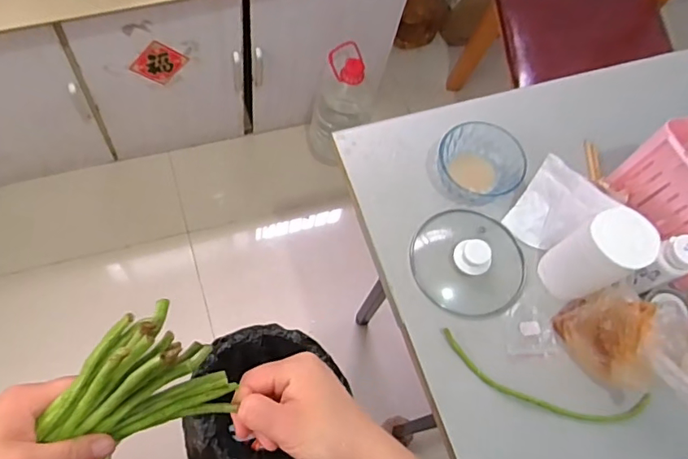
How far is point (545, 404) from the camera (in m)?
0.68
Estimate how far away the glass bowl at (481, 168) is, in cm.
78.0
